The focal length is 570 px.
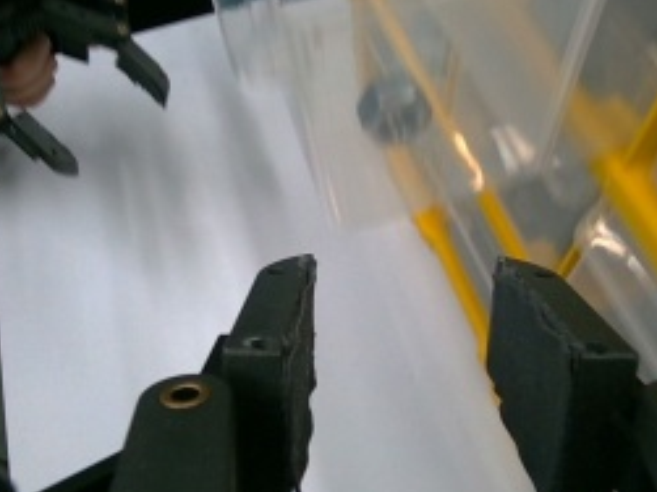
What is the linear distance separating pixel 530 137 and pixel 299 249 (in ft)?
0.882

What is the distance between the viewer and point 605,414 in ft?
0.232

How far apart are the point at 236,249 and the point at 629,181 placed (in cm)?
30.2

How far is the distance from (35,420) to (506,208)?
319 mm

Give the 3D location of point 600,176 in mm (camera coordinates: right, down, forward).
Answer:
(91, -23, 188)

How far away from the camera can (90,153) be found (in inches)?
18.97

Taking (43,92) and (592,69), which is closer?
(592,69)

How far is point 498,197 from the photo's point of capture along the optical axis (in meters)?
0.287

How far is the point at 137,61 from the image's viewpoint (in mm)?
349

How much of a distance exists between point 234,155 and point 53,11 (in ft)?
0.561

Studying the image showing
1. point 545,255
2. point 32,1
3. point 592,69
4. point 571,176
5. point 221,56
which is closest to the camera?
point 592,69

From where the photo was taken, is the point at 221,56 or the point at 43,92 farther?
the point at 221,56

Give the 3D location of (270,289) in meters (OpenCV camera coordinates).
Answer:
(-0.009, 0.007, 0.090)

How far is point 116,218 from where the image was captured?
44.9 cm

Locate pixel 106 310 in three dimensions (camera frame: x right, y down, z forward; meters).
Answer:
(-0.158, 0.046, 0.410)

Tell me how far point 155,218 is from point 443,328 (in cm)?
23.5

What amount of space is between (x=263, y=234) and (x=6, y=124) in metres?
0.183

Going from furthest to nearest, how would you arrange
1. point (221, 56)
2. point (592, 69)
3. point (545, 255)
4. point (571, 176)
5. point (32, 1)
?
point (221, 56)
point (32, 1)
point (545, 255)
point (571, 176)
point (592, 69)

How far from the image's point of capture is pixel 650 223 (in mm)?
170

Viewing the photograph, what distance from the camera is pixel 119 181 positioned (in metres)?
0.466

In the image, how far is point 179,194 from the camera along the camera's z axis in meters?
0.458

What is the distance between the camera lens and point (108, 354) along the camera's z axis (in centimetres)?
39.2

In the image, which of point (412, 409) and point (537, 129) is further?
point (412, 409)
